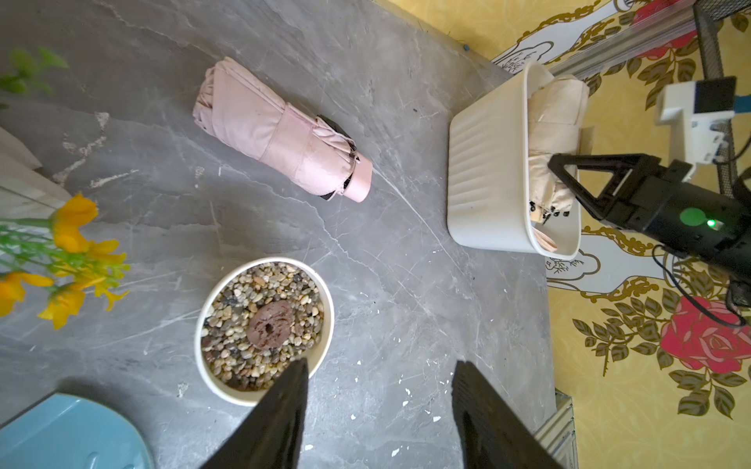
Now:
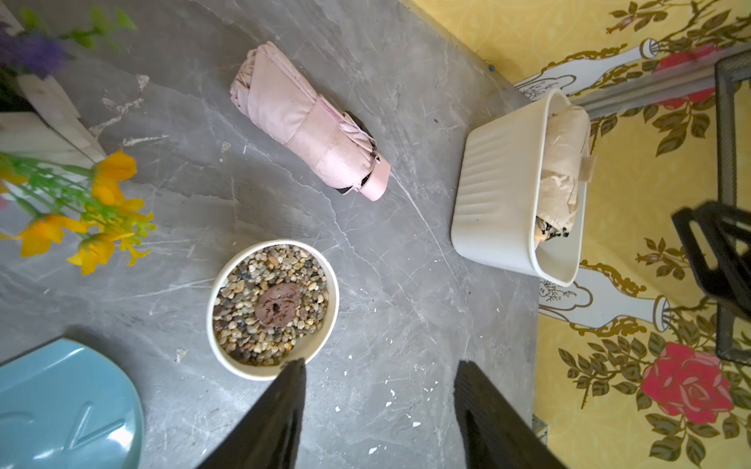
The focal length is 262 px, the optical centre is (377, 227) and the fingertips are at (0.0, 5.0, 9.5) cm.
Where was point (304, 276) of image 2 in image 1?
[294, 291]
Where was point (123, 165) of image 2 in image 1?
[82, 209]
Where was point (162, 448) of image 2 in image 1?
out of view
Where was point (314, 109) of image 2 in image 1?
[283, 118]
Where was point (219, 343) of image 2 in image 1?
[213, 374]
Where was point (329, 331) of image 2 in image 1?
[327, 343]
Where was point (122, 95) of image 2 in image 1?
[83, 136]
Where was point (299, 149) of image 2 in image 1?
[274, 162]
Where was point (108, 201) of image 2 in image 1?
[74, 249]
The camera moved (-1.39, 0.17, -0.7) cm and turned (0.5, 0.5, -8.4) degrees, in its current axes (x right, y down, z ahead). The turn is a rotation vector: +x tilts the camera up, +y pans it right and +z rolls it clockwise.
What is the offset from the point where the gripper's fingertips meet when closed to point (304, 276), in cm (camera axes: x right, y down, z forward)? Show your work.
Match in image 1: (294, 291)
Lens distortion: small
Corrected for the turn = (294, 291) rotated by (-0.5, -0.5, 8.4) degrees = (283, 281)
Shift in x = 283 - 304 = -21 px
Pixels from centre = 283 - 377 = -94 px
Depth = (focal length * move right - pixels from centre * move ahead) / shift = (262 * (-1.39) - (-94) * (-0.7)) / (-21) = (-364.18 - 65.8) / (-21) = -429.98 / (-21) = 20.5 cm
Right of the camera: about -5.7 cm
Down from the camera: about 3.6 cm
Offset = (right, down, depth) - fingertips = (-5.7, 3.6, 20.5) - (0.0, 5.0, 9.5) = (-5.7, -1.4, 11.0) cm
Is that point where the fingertips would close? no
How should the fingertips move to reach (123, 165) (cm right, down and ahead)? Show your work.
Match in image 1: (82, 209)
Lens distortion: small
Corrected for the turn = (82, 209) rotated by (-0.5, -0.5, 8.4) degrees = (83, 168)
Shift in x = 83 - 123 = -40 px
Pixels from centre = 83 - 377 = -294 px
Depth = (focal length * move right - pixels from centre * move ahead) / shift = (262 * (-1.39) - (-294) * (-0.7)) / (-40) = (-364.18 - 205.8) / (-40) = -569.98 / (-40) = 14.2 cm
Right of the camera: about -13.8 cm
Down from the camera: about -3.2 cm
Offset = (right, down, depth) - fingertips = (-13.8, -3.2, 14.2) - (0.0, 5.0, 9.5) = (-13.8, -8.2, 4.7) cm
Is that point where the fingertips would close? no
